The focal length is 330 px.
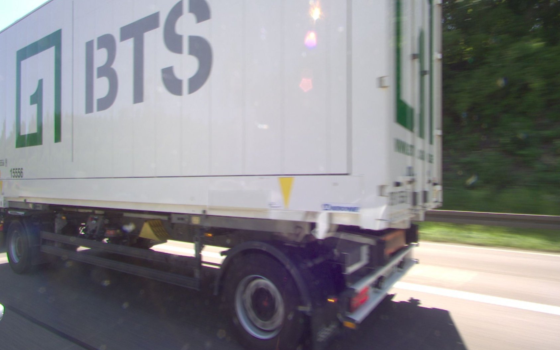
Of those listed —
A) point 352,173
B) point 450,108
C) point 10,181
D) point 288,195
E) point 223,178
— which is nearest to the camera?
point 450,108

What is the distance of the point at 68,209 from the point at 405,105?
4.80 metres

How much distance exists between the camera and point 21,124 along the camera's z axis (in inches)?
213

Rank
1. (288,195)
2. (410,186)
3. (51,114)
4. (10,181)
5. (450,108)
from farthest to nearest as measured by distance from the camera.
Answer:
(10,181) > (51,114) > (288,195) > (410,186) > (450,108)

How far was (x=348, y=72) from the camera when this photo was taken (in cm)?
231

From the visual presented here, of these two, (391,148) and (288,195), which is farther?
(288,195)

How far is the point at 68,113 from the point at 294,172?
3.65 metres

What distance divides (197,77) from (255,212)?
1.38m

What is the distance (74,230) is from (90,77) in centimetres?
242

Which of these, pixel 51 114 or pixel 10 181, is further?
pixel 10 181

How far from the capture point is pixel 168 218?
429cm

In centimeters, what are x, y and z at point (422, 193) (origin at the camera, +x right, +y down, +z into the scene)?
(89, 11, 201)

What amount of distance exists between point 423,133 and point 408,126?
0.11 meters

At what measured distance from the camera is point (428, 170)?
1.99m

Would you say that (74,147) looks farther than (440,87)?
Yes

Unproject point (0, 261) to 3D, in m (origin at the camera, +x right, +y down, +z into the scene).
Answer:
(-5.31, 1.59, 6.43)

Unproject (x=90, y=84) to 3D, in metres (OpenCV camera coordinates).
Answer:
(-2.38, -1.10, 4.24)

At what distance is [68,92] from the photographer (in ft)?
15.0

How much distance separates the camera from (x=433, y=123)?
6.52 feet

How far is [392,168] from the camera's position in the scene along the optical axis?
2131 millimetres

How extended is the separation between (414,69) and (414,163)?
579 mm

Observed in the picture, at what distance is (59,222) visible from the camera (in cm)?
509

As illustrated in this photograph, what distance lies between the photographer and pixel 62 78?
4.64m
